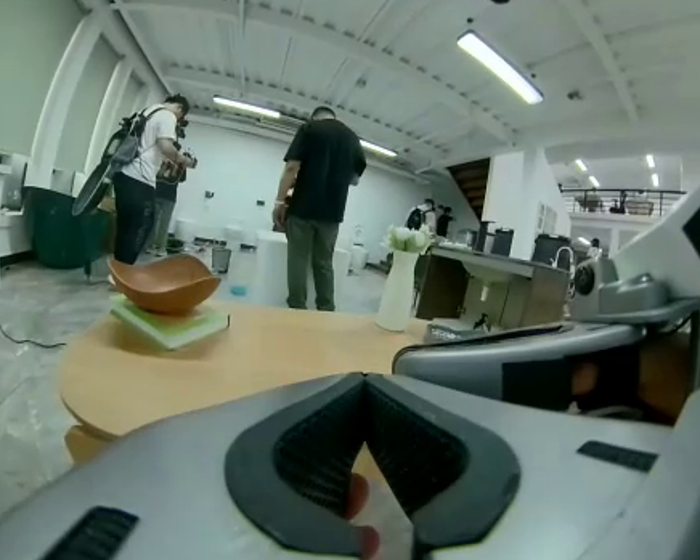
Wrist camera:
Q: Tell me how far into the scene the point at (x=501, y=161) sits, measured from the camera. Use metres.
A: approximately 3.57 m
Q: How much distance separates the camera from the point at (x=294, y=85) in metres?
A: approximately 3.18 m
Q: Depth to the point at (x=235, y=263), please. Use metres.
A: approximately 3.41 m
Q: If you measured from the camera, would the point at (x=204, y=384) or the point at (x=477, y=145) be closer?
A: the point at (x=204, y=384)
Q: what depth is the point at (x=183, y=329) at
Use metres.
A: approximately 0.41 m
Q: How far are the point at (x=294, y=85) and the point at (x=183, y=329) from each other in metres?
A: approximately 4.30 m
